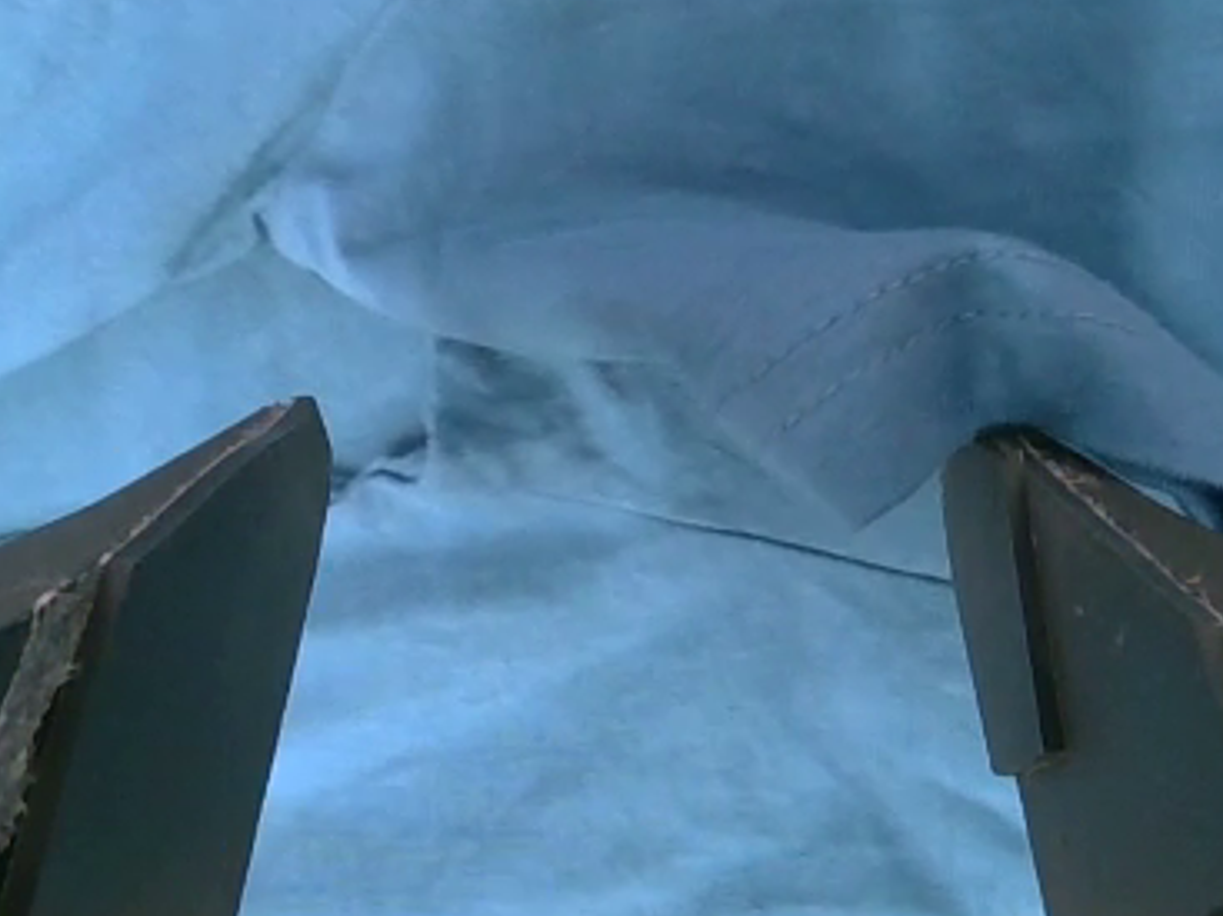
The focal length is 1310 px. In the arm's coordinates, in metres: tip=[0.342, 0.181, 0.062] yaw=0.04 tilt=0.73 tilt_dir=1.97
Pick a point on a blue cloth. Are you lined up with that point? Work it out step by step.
Blue cloth: pixel (701, 8)
Going straight down, the gripper lands at: (711, 377)
Gap right in the picture ~ -0.003 m
Gap up in the picture ~ 0.050 m
Picture right, in the arm's axes = (cos(yaw), sin(yaw)) = (cos(0.04), sin(0.04)) = (0.999, 0.040)
Picture up, in the arm's axes = (-sin(yaw), cos(yaw)) = (-0.040, 0.999)
Move = gap right * picture right + gap up * picture up = -0.003 * (0.999, 0.040) + 0.050 * (-0.040, 0.999) = (-0.005, 0.050) m
Target = tip + move = (0.342, 0.181) + (-0.005, 0.050) = (0.337, 0.231) m
Length of the move = sqrt((-0.005)**2 + 0.050**2) = 0.050 m
Lined up (within 0.02 m)? 0.050 >= 0.02, so no
